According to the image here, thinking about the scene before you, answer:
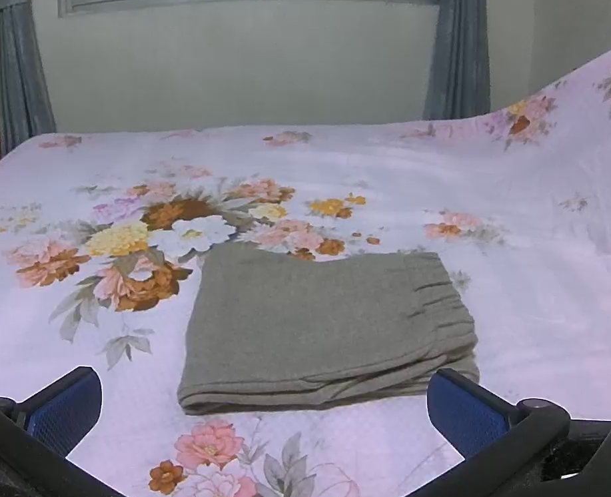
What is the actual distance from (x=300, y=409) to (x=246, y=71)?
1.817 meters

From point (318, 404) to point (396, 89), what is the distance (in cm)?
190.2

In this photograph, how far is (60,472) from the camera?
0.067 m

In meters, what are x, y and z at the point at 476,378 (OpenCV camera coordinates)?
(0.179, 0.133, 0.481)

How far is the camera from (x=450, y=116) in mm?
2062

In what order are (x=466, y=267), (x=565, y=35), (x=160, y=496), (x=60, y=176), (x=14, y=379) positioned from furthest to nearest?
(x=565, y=35), (x=60, y=176), (x=466, y=267), (x=14, y=379), (x=160, y=496)

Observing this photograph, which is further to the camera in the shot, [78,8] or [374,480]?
[78,8]

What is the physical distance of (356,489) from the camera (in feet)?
1.212

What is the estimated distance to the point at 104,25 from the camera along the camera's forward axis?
1.847 m

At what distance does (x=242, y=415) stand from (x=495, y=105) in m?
2.124

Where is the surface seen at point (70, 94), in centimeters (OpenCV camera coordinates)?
(-103.0, -68.8, 194.4)

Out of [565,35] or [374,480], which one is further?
[565,35]

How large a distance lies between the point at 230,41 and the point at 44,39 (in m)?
0.835

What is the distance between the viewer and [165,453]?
0.392 metres

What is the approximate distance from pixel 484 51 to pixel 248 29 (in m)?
1.037

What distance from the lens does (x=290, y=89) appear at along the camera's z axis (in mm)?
2055

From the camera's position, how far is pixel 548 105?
99.7 cm

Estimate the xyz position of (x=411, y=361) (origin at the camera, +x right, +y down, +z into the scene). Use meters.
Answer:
(0.103, 0.109, 0.464)

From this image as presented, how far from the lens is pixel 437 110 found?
6.856 ft

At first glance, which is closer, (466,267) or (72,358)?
(72,358)

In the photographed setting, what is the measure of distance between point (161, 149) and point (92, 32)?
1.078 metres

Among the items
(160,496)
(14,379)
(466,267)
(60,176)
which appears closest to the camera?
(160,496)

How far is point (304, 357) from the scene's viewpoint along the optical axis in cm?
46.9
